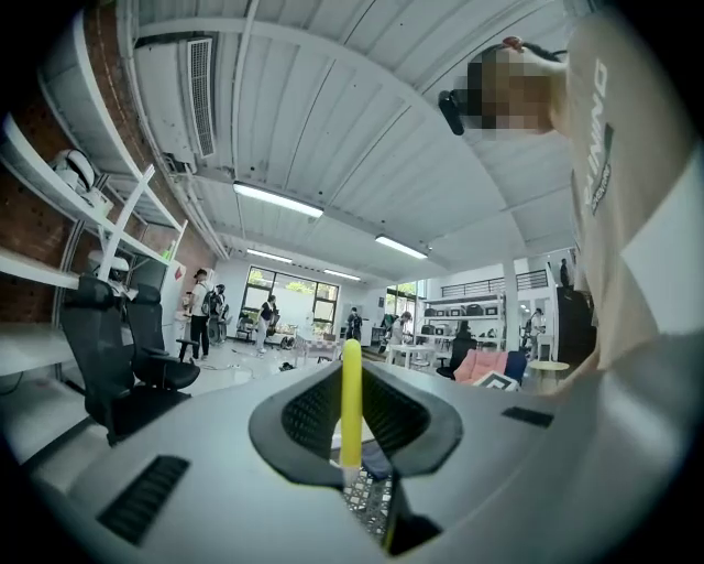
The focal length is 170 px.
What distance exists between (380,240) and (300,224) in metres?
1.626

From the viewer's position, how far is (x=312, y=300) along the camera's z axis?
5271 millimetres

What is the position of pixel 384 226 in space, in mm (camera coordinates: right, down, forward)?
(631, -1026, 2982)

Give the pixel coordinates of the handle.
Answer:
[350, 398]

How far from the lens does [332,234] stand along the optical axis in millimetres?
3424

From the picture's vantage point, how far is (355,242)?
3663mm

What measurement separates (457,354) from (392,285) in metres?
2.880

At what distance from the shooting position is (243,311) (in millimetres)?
4787

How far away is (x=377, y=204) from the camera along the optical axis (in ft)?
7.967

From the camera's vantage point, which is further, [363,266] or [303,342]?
[363,266]

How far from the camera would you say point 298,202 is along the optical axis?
198.2 cm

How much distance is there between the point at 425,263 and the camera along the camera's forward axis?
13.909 ft

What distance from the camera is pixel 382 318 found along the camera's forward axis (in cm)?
535.3

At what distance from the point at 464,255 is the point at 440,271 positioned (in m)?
0.948

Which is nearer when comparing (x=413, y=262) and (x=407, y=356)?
(x=407, y=356)

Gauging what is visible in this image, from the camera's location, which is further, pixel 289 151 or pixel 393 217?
pixel 393 217

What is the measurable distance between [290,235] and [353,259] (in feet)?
5.911

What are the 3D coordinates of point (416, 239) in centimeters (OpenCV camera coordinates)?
(135.8, -86.3, 324.8)
